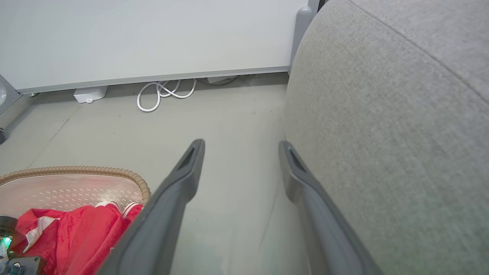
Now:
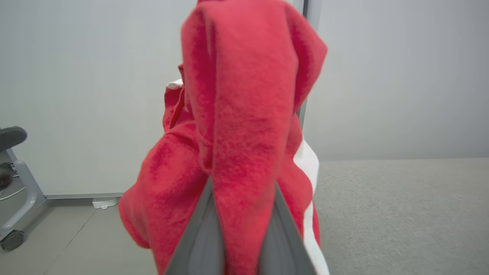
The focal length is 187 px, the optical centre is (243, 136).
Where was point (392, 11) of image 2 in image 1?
out of view
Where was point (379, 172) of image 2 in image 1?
out of view
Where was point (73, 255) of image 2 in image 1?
[60, 148]
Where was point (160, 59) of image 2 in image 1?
out of view
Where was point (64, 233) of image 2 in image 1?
[48, 128]
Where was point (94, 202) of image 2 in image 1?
[77, 95]
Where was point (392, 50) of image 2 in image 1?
out of view
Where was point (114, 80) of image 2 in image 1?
out of view
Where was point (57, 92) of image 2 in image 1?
out of view
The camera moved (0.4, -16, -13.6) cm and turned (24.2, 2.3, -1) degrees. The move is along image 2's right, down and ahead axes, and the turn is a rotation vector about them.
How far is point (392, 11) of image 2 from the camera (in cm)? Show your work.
Same point in image 1: out of view, so can't triangulate
Depth by eye ≈ 52.9 cm
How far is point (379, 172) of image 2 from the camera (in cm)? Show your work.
Same point in image 1: out of view, so can't triangulate
Depth by eye ≈ 38.0 cm
